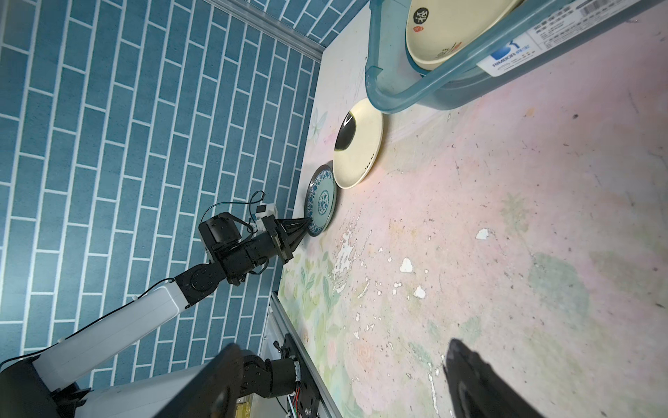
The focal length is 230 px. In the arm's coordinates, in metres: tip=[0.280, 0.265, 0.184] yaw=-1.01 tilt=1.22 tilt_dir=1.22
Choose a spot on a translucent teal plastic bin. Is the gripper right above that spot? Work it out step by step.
Translucent teal plastic bin: pixel (386, 77)
Spot straight below the gripper: (537, 335)
Gap right in the picture ≈ -0.056 m
Gap up in the picture ≈ 0.257 m
Picture right, in the arm's axes = (cos(yaw), sin(yaw)) = (cos(-1.01), sin(-1.01)) = (0.532, -0.847)
Picture up, in the arm's axes = (-sin(yaw), cos(yaw)) = (0.847, 0.532)
Move = gap right * picture right + gap up * picture up = -0.056 * (0.532, -0.847) + 0.257 * (0.847, 0.532) = (0.188, 0.184) m
Goal = tip + move = (0.280, 0.265) + (0.188, 0.184) = (0.468, 0.449) m
Length of the move = sqrt(0.188^2 + 0.184^2) = 0.263 m
Lined up (within 0.02 m)? 0.263 >= 0.02, so no
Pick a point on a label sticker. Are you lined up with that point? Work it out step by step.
Label sticker: pixel (523, 53)
Spot straight below the gripper: (537, 335)
Gap right in the picture ≈ 0.056 m (measured parallel to the ground, though from here the point appears left of the landing spot)
Gap up in the picture ≈ 0.185 m
Picture right, in the arm's axes = (cos(yaw), sin(yaw)) = (cos(-1.01), sin(-1.01)) = (0.532, -0.847)
Picture up, in the arm's axes = (-sin(yaw), cos(yaw)) = (0.847, 0.532)
Move = gap right * picture right + gap up * picture up = 0.056 * (0.532, -0.847) + 0.185 * (0.847, 0.532) = (0.186, 0.051) m
Goal = tip + move = (0.280, 0.265) + (0.186, 0.051) = (0.466, 0.316) m
Length of the move = sqrt(0.186^2 + 0.051^2) = 0.193 m
Lined up (within 0.02 m)? 0.193 >= 0.02, so no
